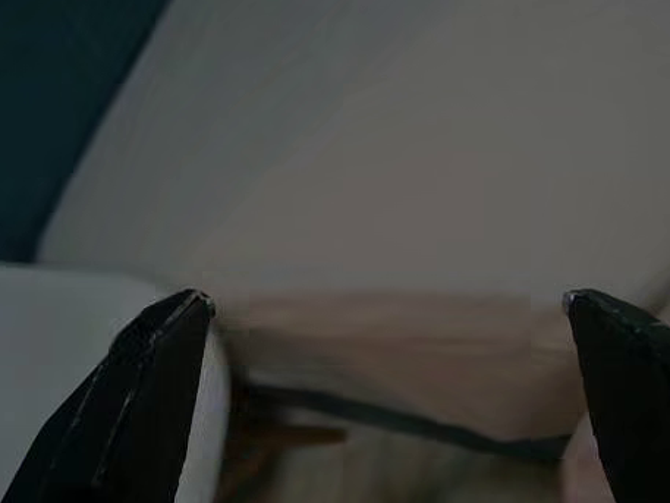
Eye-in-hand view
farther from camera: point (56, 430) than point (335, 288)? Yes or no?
No.
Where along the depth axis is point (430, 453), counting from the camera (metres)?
0.808 m.
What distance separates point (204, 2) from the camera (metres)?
0.883 m.
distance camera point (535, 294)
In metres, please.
0.403 m.
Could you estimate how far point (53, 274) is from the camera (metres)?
0.684 m.
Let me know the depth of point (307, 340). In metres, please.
0.538 m.
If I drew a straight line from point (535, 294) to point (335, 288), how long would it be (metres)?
0.160 m.
